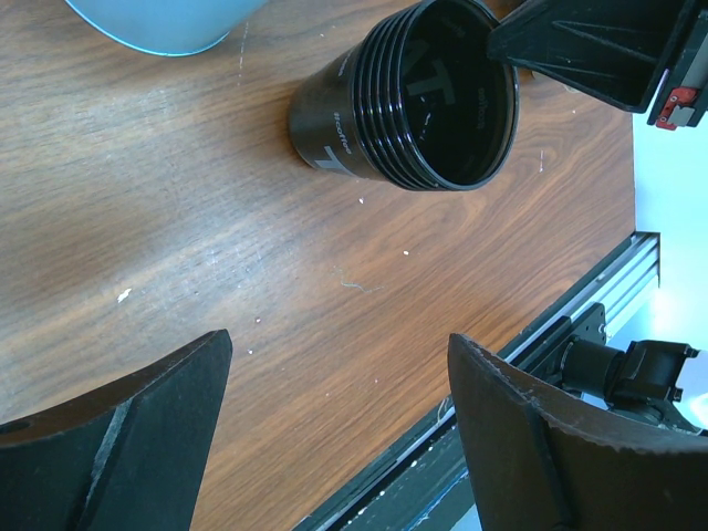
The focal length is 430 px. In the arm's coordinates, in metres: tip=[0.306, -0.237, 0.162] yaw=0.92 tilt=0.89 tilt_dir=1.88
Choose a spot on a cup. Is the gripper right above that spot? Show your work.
Cup: pixel (440, 113)
Going straight down, the gripper lands at: (205, 279)
Error right in the image ≈ 0.113 m
Error up in the image ≈ 0.100 m
Image right, in the arm's axes = (cos(yaw), sin(yaw)) = (cos(0.92), sin(0.92)) = (0.606, 0.796)
Image up, in the arm's axes = (-sin(yaw), cos(yaw)) = (-0.796, 0.606)
Move = error right × image right + error up × image up = 0.113 × (0.606, 0.796) + 0.100 × (-0.796, 0.606) = (-0.011, 0.151) m
Goal = tip + move = (0.306, -0.237) + (-0.011, 0.151) = (0.295, -0.086) m
Length of the move = √((-0.011)² + 0.151²) = 0.151 m
Lined up (within 0.02 m)? 0.151 ≥ 0.02, so no
